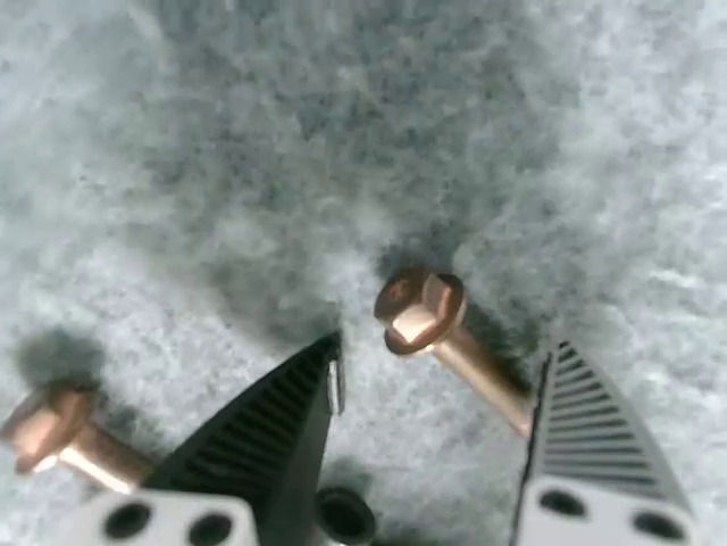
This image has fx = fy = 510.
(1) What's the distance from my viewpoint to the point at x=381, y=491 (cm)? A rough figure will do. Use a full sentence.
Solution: The distance from the camera to the point at x=381, y=491 is 14 centimetres.
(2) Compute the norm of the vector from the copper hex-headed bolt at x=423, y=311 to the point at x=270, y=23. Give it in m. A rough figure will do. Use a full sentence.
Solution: Measured point to point, the copper hex-headed bolt at x=423, y=311 and the point at x=270, y=23 are 0.06 metres apart.
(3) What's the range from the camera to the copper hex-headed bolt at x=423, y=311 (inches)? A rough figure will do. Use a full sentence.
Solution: In this image, the depth of the copper hex-headed bolt at x=423, y=311 is roughly 4 inches.
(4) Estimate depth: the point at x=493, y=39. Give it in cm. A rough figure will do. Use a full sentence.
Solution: The point at x=493, y=39 is at a depth of 9 centimetres.
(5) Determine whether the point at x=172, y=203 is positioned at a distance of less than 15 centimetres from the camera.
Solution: Yep.
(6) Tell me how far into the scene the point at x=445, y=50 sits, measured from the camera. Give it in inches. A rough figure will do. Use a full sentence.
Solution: Along the camera's viewing axis, the point at x=445, y=50 is 4 inches out.
